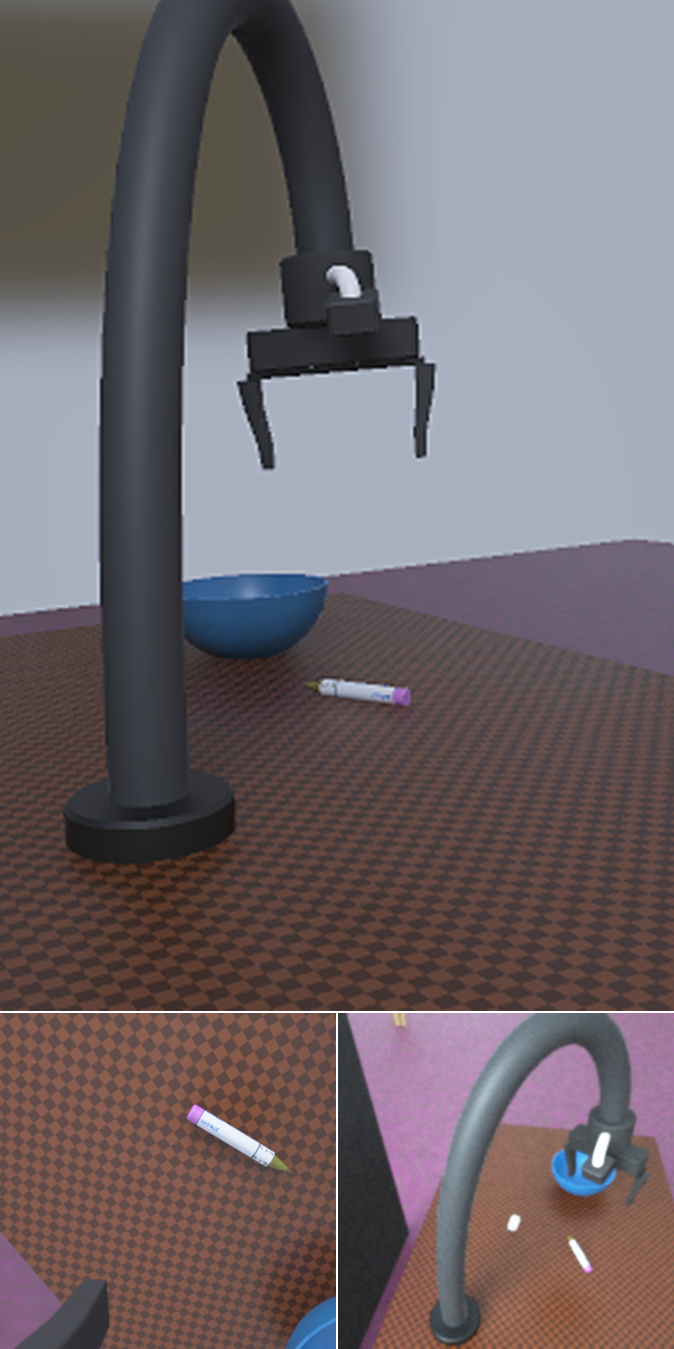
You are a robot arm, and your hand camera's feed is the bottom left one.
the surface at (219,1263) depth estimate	302 mm
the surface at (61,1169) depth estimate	298 mm
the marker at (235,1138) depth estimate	254 mm
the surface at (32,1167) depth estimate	302 mm
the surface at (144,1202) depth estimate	296 mm
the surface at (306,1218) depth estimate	277 mm
